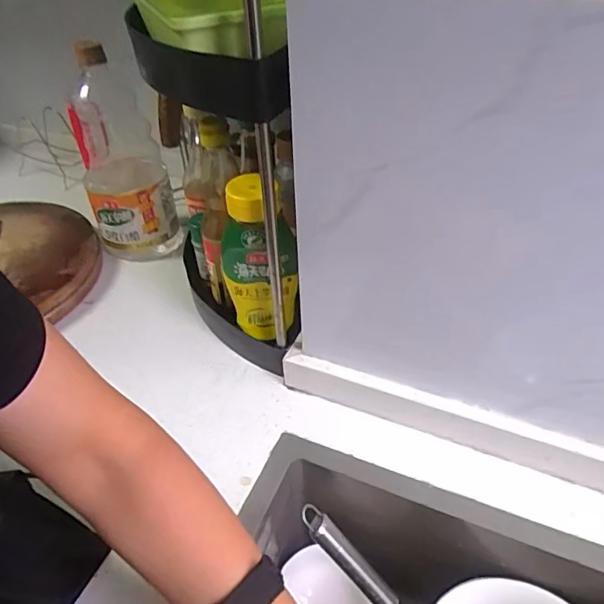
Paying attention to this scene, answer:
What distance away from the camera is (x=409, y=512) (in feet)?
1.553

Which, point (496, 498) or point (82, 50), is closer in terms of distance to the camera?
point (496, 498)

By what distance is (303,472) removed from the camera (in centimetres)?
50.9

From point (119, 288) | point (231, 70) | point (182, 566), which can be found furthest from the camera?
point (119, 288)

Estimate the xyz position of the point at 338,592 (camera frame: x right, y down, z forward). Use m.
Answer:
(0.040, 0.318, 0.537)

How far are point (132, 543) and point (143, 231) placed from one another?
0.516 m

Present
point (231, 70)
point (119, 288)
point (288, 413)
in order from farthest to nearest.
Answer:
point (119, 288) > point (288, 413) > point (231, 70)

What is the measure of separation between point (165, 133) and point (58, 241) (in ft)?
0.780

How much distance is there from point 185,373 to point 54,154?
2.131ft

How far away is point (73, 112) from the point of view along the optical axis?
2.149 feet

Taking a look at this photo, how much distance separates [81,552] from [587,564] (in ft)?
1.405

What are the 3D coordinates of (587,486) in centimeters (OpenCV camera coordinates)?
(26.7, 17.2, 45.8)

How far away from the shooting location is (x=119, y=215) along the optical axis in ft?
2.315

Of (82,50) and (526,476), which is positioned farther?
(82,50)

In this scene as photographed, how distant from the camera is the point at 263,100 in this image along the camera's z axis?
1.240 ft

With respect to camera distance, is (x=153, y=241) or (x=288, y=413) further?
(x=153, y=241)

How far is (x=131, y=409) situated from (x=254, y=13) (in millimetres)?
286

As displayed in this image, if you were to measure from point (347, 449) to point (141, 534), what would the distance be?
24.5 cm

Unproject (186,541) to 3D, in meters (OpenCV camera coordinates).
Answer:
(-0.072, 0.149, 0.304)

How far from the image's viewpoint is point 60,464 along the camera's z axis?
29.7 cm

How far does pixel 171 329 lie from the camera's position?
2.174ft

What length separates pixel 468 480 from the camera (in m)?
0.471

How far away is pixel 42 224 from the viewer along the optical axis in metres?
0.794
